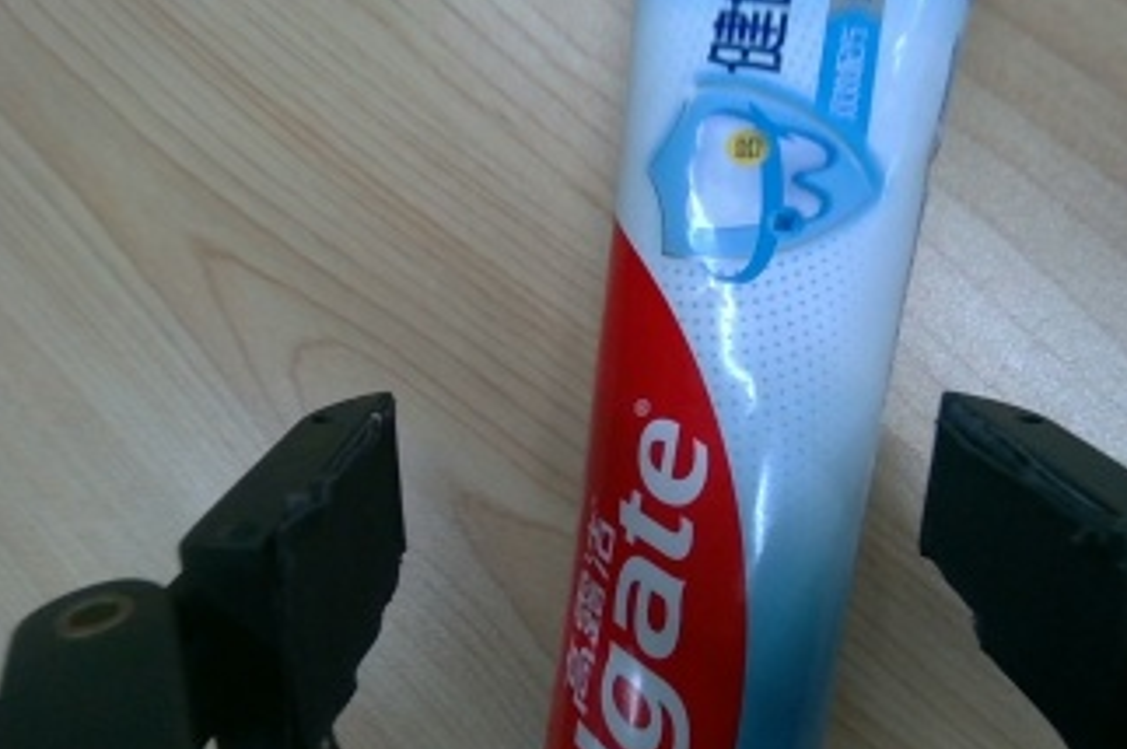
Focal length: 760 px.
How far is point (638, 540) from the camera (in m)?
0.101
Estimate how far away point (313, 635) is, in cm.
7.1
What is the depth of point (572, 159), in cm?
13.6
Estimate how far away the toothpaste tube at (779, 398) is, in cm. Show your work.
Physical size ~ 3.9 cm
Opposite edges: (600, 376), (881, 411)
Size in pixels = sqrt((881 - 600)**2 + (411 - 376)**2) = 283 px
Depth = focal length * physical size / size in pixels = 760 * 3.9 / 283 = 10.5 cm
